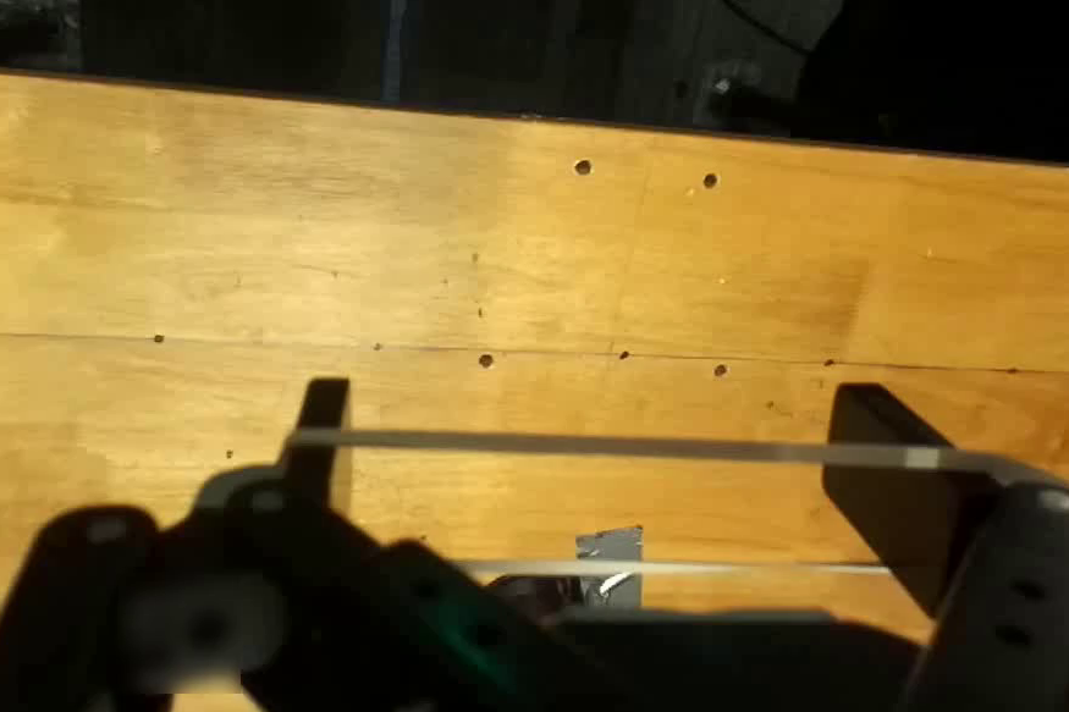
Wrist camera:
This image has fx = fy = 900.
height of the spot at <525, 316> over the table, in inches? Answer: The spot at <525, 316> is 0.0 inches above the table.
